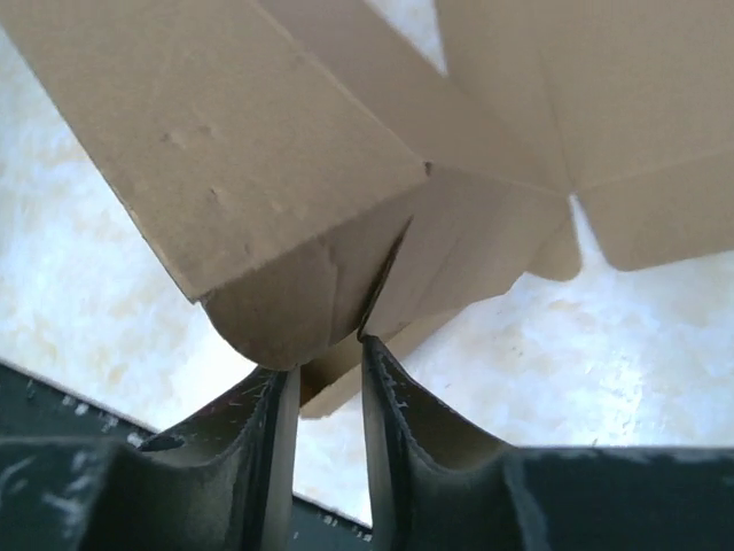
| camera-to-spot at pixel (337,187) distance (meters) | 0.101 |
| the spot at pixel (680,83) camera range (meters) | 0.309 |
| the spot at pixel (254,230) → the spot at pixel (619,354) length (meters) | 0.282 |
| the spot at pixel (619,354) camera depth (meters) | 0.306 |
| nearest to cam (the spot at pixel (607,106)|the spot at pixel (228,202)) | spot at pixel (228,202) |
| the spot at pixel (375,201) depth (from camera) (meters) | 0.102 |
